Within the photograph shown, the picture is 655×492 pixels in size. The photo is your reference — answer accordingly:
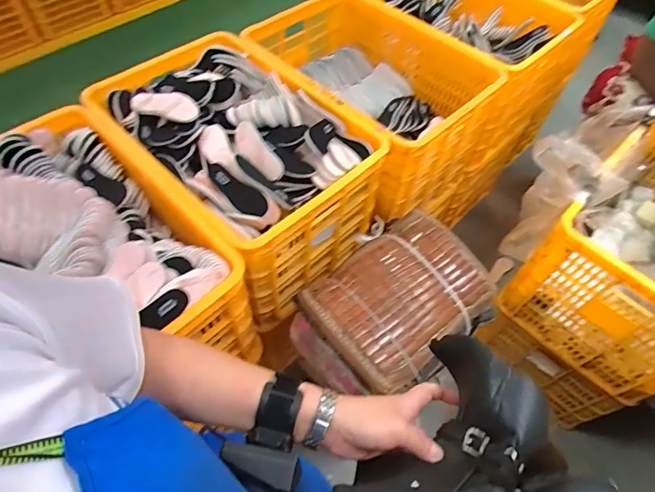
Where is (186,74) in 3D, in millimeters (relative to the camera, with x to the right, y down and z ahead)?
(-350, -427, 1073)

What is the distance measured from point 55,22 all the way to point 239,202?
80.05 inches

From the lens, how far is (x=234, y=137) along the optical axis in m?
0.935

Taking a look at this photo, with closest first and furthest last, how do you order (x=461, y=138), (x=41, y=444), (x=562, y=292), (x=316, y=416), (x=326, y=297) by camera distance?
(x=41, y=444), (x=316, y=416), (x=326, y=297), (x=562, y=292), (x=461, y=138)

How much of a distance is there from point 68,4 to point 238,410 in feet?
8.195

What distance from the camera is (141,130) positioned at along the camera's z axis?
0.970 m

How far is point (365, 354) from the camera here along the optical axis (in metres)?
0.796

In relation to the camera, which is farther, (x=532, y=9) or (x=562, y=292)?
(x=532, y=9)

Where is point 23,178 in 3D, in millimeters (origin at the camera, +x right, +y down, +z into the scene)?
(-528, -118, 750)

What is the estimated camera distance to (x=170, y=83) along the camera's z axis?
979 millimetres

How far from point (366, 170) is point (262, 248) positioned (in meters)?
0.284

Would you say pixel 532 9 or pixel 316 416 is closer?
pixel 316 416

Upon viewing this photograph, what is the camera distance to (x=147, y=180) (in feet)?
2.980

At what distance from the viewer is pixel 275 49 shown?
1.226 m

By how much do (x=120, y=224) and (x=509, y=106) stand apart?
1.117 metres

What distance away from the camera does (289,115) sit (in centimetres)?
97.0

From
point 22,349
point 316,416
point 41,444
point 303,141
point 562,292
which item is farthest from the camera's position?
point 562,292

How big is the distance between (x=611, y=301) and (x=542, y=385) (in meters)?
0.438

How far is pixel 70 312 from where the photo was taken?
28.7 centimetres

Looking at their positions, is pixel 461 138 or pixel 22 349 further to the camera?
pixel 461 138

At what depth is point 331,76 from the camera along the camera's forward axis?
132.1 cm

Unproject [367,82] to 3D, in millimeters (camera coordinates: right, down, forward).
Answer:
(122, -501, 1322)

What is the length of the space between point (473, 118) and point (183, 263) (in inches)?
32.21
